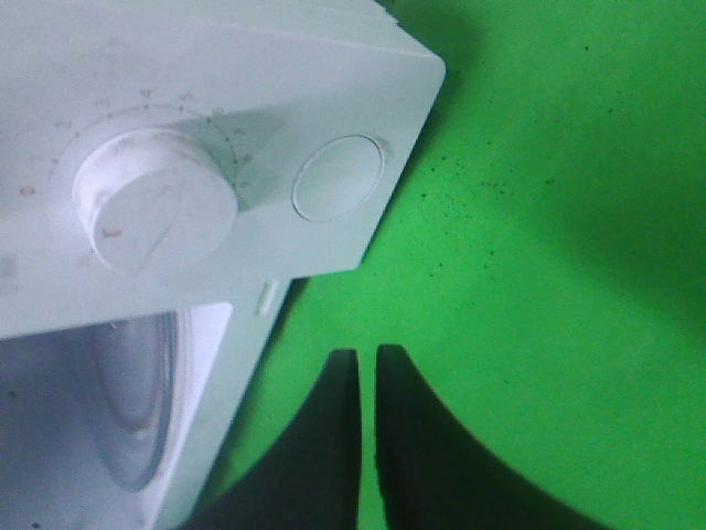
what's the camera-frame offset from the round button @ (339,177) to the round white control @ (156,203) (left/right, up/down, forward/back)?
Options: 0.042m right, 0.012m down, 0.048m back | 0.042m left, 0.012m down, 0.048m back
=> 0.042m left, 0.012m down, 0.048m back
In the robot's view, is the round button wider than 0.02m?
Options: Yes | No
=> Yes
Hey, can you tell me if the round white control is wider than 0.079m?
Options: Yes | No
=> No
